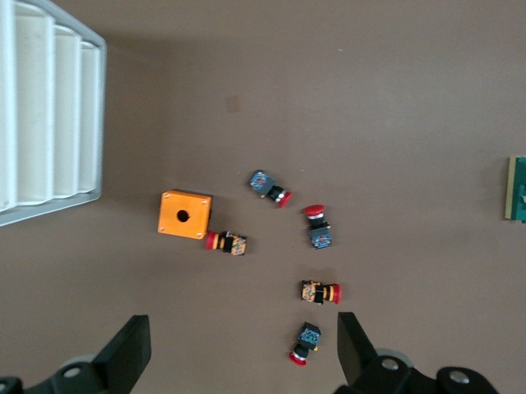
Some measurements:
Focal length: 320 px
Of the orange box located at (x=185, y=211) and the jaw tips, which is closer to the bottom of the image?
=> The jaw tips
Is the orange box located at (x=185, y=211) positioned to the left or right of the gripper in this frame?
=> Left
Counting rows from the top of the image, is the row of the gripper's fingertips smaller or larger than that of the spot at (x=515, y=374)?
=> Smaller
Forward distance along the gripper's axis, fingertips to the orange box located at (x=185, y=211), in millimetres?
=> Around 390 millimetres
